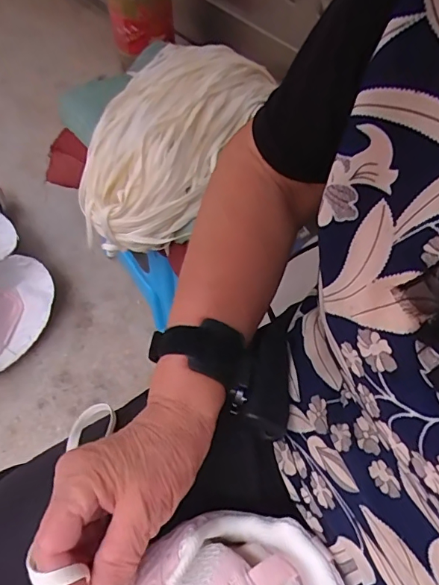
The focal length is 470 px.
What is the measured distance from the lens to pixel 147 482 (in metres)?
0.25

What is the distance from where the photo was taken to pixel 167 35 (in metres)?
1.35

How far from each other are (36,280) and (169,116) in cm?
39.6

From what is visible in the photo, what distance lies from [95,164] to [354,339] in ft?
1.53

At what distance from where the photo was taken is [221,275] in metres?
0.31

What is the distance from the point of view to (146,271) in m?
0.78

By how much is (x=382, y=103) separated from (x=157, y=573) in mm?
276

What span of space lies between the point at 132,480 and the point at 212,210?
173mm

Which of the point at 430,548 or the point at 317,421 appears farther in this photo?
the point at 317,421

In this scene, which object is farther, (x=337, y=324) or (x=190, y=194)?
(x=190, y=194)

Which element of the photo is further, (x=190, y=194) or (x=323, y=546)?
(x=190, y=194)

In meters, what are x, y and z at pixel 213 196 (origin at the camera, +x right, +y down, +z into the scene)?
(-0.004, -0.066, 0.324)

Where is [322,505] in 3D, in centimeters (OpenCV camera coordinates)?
(6.4, 13.3, 29.3)

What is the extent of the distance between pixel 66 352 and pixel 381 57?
74.2 cm

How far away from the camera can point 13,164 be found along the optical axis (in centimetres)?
107.4

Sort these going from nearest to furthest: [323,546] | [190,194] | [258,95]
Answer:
[323,546] < [190,194] < [258,95]

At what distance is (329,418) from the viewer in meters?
0.29

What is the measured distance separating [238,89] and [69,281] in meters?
0.48

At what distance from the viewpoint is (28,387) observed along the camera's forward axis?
801 millimetres

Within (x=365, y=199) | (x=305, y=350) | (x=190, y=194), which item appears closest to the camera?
(x=365, y=199)

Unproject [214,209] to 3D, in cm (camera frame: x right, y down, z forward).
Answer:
(-0.3, -5.6, 31.6)

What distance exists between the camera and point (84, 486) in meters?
0.24

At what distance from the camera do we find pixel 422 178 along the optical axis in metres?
0.22
